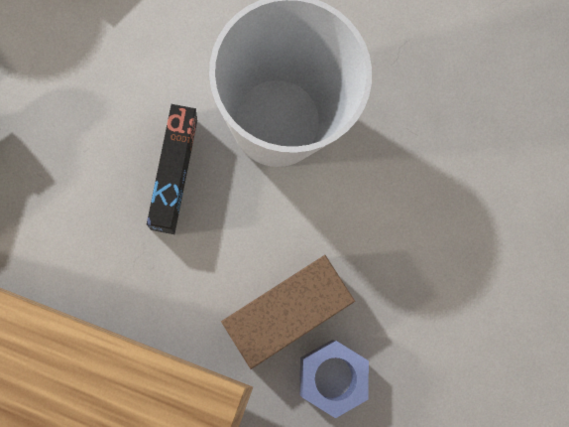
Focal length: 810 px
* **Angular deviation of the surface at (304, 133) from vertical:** 90°
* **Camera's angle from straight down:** 9°
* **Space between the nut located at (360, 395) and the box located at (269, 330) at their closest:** 1.2 centimeters
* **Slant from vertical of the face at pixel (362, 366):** 90°
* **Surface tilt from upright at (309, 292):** 90°
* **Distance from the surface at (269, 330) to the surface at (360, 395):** 6.7 centimeters
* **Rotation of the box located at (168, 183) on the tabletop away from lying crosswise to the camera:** 80°
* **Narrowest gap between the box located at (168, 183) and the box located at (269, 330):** 6.0 centimeters
